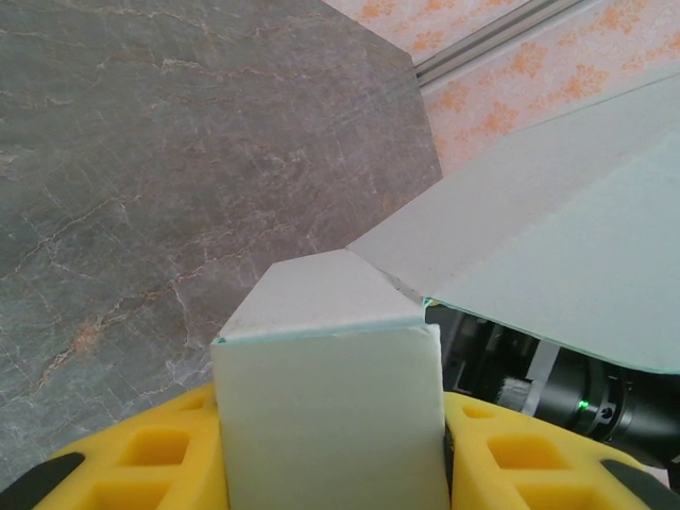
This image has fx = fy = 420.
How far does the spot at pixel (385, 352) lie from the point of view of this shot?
6.9 cm
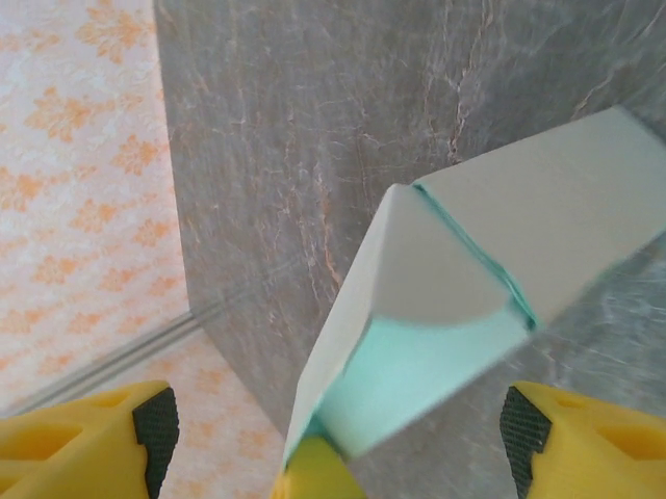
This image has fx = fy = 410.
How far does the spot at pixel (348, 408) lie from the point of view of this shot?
16.2 cm
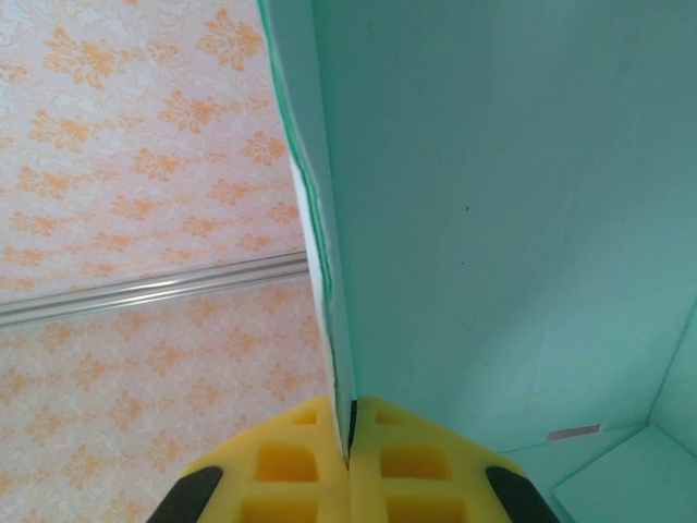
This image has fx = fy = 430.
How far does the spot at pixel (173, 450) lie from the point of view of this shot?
63.5 cm
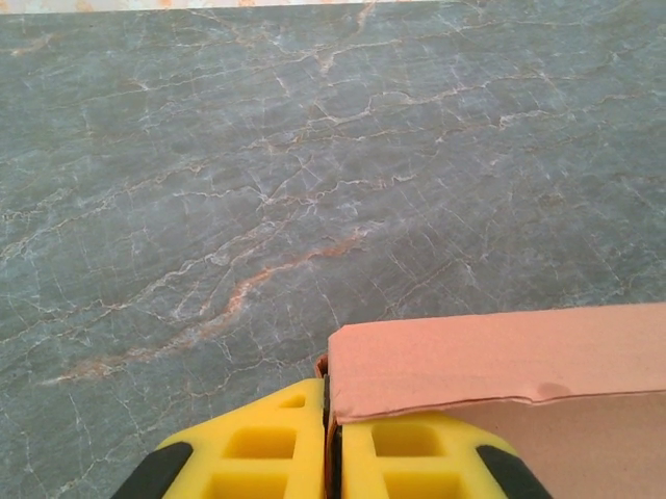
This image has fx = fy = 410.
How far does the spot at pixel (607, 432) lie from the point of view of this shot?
8.0 cm
